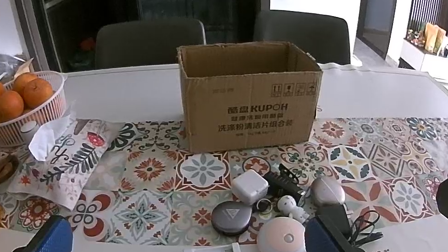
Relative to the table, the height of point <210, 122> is 7.0 centimeters.
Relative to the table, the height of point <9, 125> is 7.0 centimeters.
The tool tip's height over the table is 23.8 centimeters.
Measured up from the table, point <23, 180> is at 4.7 centimeters.
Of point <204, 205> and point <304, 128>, point <304, 128> is higher.
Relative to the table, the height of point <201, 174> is 0.0 centimeters.
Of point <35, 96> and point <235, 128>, point <35, 96> is higher.
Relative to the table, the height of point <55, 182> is 5.4 centimeters.
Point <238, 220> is 2.7 centimeters above the table.
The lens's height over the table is 34.6 centimeters.
